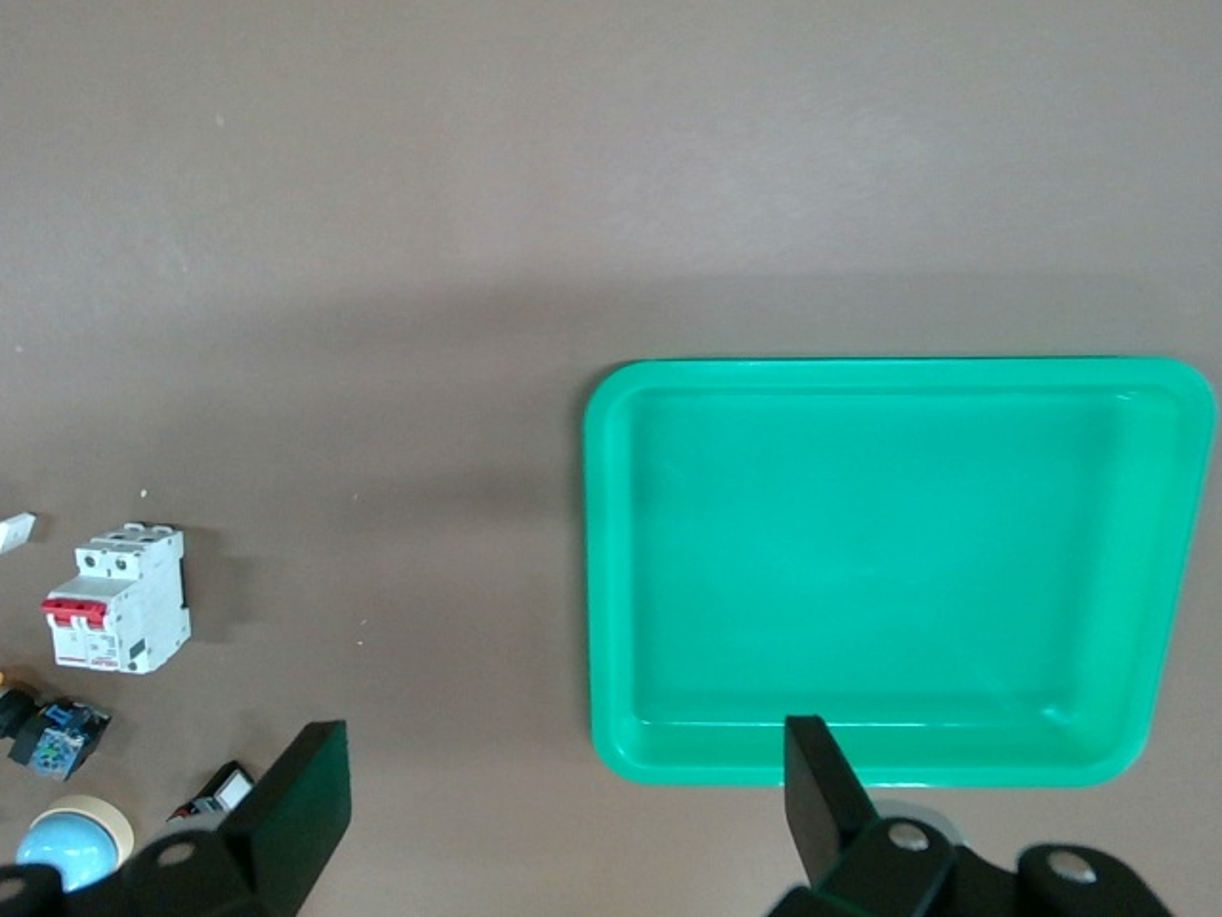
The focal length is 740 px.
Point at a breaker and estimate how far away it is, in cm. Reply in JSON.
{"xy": [117, 619], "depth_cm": 39.9}
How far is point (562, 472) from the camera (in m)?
0.43
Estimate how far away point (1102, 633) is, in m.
0.44
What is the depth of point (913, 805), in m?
0.48
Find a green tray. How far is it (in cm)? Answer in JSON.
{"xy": [927, 554], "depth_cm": 43.8}
